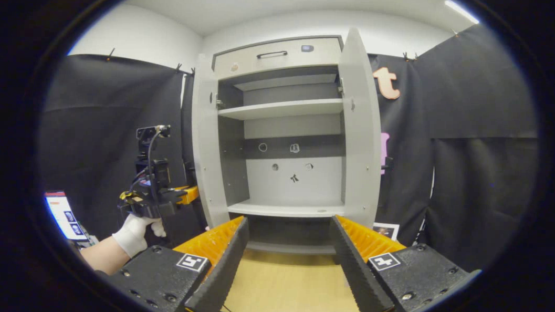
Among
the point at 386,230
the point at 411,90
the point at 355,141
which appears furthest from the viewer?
the point at 411,90

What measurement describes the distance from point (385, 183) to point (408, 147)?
33.0 centimetres

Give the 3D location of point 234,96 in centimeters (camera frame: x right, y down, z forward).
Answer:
(-21.5, -33.1, 76.4)

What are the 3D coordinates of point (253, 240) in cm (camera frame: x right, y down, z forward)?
(-13.3, 51.0, 78.7)

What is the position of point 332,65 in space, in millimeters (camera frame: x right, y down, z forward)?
(192, -368, 503)

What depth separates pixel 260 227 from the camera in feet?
2.917

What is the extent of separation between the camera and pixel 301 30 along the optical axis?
43.67 inches

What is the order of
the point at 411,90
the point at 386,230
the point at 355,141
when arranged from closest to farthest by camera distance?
the point at 355,141 < the point at 386,230 < the point at 411,90

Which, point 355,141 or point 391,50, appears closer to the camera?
point 355,141

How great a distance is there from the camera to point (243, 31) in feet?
4.094

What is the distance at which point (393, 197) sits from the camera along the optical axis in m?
0.979

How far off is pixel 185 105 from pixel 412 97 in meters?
1.698

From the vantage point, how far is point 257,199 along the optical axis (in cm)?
92.8

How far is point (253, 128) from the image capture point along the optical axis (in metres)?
0.935

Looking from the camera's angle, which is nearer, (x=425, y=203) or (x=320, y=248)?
(x=320, y=248)

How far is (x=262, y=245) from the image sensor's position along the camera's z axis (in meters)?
0.750

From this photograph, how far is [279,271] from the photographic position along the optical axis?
65.4cm

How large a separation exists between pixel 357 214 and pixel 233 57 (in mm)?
773

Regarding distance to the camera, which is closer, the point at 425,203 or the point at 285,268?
the point at 285,268

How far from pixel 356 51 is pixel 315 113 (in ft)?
1.656

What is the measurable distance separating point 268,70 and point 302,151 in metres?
0.503

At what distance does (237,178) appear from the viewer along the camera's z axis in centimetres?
81.9

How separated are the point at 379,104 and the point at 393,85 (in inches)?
9.21
